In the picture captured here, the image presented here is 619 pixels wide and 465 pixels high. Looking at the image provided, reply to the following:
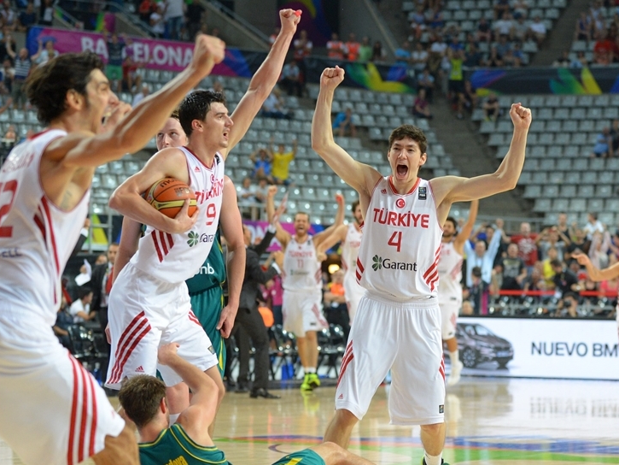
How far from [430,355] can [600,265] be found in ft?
47.6

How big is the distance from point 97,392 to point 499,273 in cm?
1658

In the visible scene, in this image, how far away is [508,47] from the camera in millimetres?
29913

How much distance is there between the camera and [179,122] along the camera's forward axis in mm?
6351

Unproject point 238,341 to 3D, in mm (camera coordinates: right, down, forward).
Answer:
(-921, 1414, 14116)

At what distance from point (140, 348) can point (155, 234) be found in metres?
0.62

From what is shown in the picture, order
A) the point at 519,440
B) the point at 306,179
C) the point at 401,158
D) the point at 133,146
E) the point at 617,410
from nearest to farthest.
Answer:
1. the point at 133,146
2. the point at 401,158
3. the point at 519,440
4. the point at 617,410
5. the point at 306,179

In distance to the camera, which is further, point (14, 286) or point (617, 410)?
point (617, 410)

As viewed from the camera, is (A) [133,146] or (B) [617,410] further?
(B) [617,410]

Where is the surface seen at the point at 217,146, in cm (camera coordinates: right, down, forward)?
(-51, -48, 605)

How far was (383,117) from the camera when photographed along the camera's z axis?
2853 cm

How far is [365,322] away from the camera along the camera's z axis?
672 centimetres

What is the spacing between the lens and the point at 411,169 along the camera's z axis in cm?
685

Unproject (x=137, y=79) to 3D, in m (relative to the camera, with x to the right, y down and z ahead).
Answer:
(-3.71, -3.27, 23.34)

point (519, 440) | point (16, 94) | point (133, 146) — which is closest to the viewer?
point (133, 146)

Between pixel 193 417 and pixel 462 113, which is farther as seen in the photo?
pixel 462 113

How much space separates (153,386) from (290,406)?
782 centimetres

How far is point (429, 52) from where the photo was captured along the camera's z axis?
2994 centimetres

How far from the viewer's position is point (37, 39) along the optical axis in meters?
22.2

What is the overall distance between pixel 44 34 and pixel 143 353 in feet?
58.5

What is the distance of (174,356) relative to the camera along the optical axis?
19.1 feet

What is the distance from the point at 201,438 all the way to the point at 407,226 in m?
2.21

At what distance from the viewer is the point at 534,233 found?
884 inches
